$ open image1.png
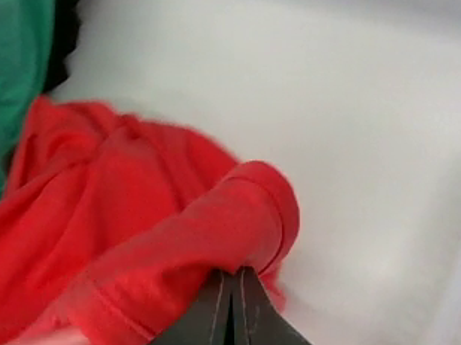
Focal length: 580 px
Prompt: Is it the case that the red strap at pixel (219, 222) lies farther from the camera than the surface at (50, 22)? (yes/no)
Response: no

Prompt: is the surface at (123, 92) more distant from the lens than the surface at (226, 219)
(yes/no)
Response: yes

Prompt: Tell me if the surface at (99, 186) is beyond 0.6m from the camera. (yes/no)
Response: no

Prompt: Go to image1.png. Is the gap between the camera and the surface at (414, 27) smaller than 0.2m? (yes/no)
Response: no

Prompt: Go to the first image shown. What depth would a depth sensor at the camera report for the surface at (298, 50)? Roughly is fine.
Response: 0.49m

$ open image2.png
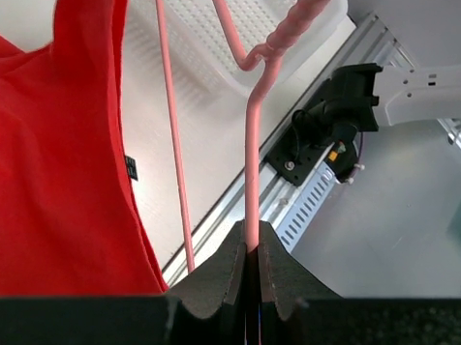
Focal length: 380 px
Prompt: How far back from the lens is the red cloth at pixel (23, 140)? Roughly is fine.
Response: 0.35m

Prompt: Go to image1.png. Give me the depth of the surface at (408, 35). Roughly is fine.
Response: 0.46m

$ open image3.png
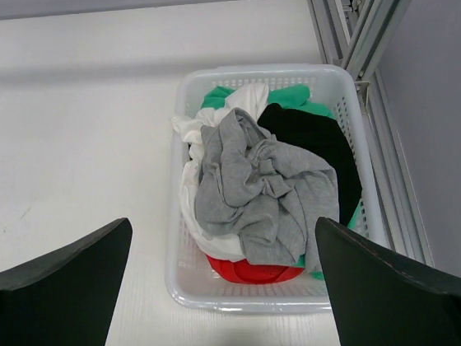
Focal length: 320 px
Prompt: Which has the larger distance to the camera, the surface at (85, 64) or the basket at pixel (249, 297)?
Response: the surface at (85, 64)

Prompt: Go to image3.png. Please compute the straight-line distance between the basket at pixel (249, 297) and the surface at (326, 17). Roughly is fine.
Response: 0.57m

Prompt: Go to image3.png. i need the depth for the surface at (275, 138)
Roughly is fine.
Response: 0.42m

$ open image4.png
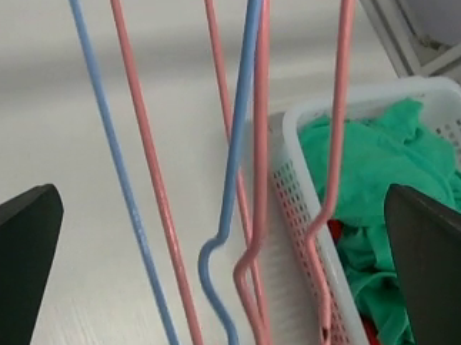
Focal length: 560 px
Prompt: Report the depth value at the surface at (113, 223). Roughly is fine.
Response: 0.52m

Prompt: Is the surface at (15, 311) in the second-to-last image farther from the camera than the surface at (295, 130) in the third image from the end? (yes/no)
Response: no

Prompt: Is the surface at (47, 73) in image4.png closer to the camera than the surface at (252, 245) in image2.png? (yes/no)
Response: no

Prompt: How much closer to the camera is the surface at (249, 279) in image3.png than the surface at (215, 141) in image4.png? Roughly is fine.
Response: 0.16m

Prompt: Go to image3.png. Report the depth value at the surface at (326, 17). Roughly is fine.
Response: 0.66m

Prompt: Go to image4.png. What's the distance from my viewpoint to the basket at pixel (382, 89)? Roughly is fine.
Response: 0.58m

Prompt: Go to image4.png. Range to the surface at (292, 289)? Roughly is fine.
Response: 0.58m

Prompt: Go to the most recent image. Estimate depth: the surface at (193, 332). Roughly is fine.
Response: 0.52m

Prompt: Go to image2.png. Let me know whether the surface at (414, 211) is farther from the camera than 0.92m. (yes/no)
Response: no

